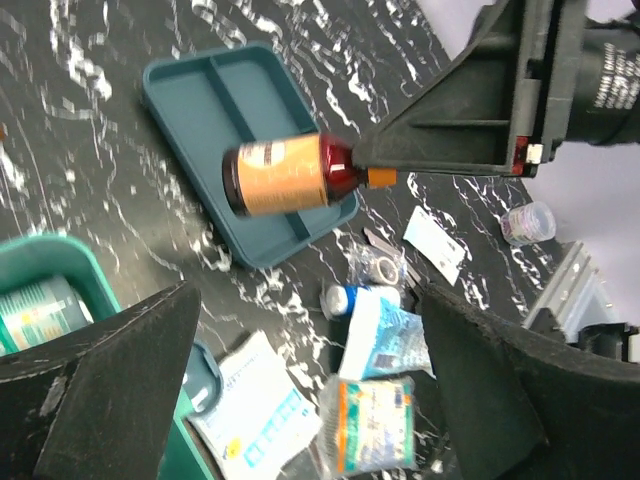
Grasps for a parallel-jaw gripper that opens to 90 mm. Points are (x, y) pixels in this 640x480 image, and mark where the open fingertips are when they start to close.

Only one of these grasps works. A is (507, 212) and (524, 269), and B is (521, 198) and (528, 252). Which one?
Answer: B

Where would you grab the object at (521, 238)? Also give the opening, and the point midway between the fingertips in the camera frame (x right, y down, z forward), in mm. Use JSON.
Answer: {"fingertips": [[517, 200], [534, 249]], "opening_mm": 79, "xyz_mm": [326, -27, 596]}

